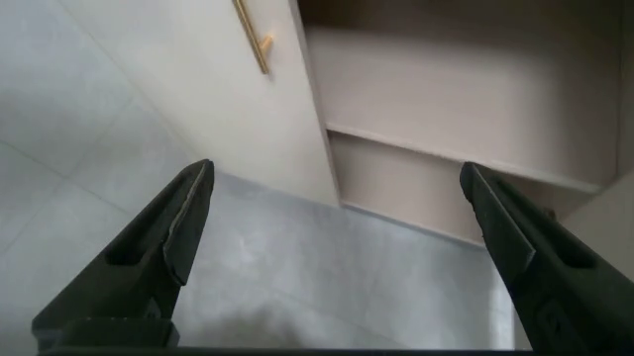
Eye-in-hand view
(1) What is the distance between the camera and point (258, 273)? Roughly is fine. Tell me briefly.
Solution: Somewhere near 84 centimetres.
(2) What's the camera depth reading for point (323, 117)? Roughly is fine. Tell me briefly.
Solution: 52 centimetres from the camera.
(3) Guess how far point (457, 274) is from the lens. Roughly is fine. Answer in a sentence.
Solution: I'd estimate 74 centimetres.
